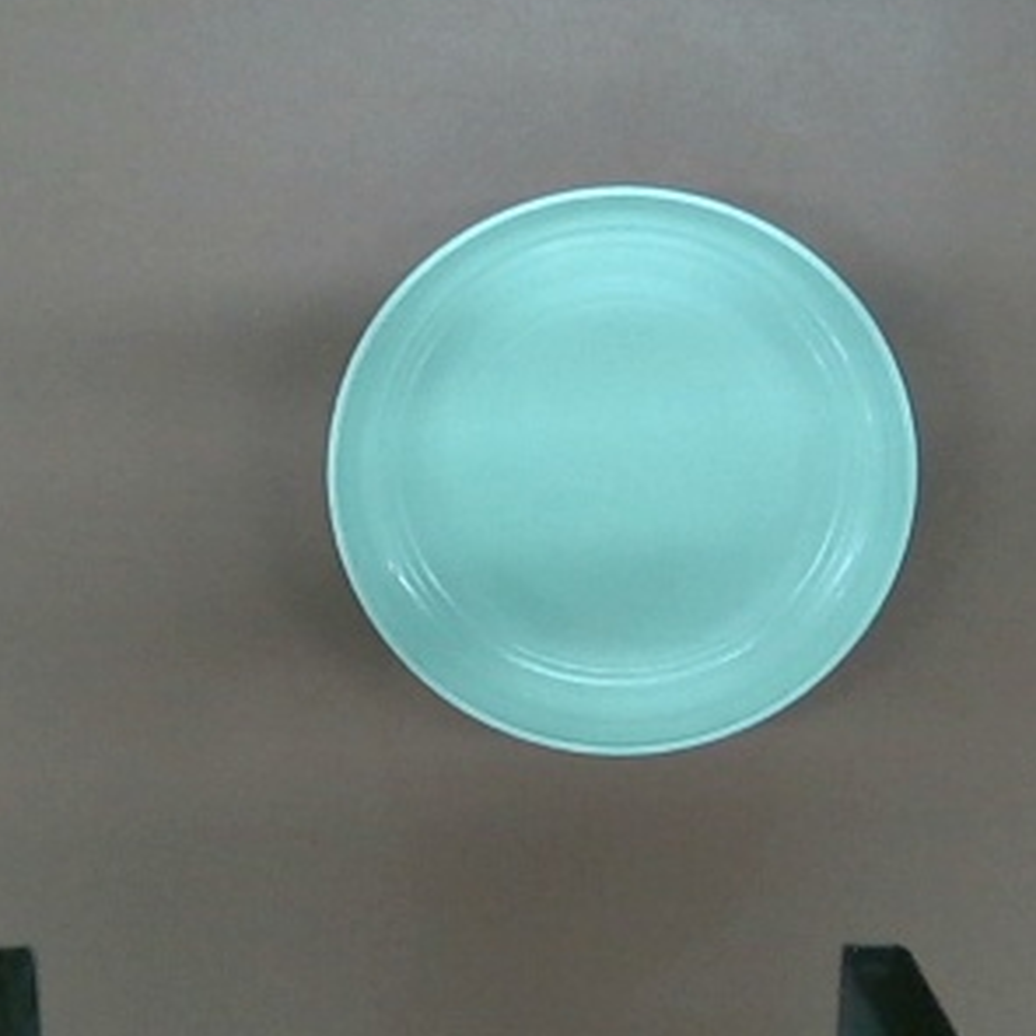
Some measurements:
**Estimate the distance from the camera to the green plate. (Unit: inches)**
About 18.7 inches.

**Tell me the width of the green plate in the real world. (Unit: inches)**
About 7.7 inches.

